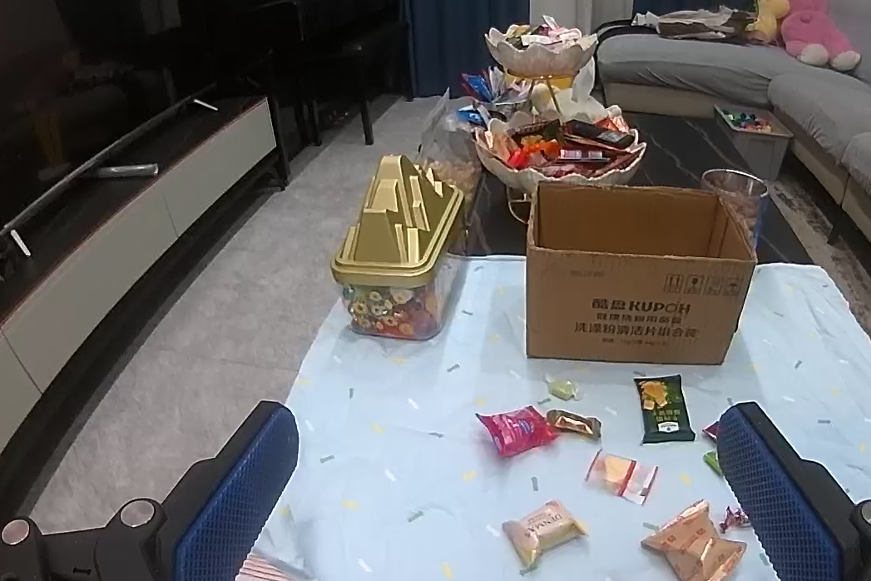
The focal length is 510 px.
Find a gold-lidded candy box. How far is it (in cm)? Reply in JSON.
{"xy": [395, 267], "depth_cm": 54.5}
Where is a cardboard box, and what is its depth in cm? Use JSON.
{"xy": [640, 275], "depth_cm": 48.2}
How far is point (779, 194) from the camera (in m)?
1.750
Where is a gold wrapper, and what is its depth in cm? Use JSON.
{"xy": [700, 556], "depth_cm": 33.0}
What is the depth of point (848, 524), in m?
0.061
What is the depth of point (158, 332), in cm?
118.9
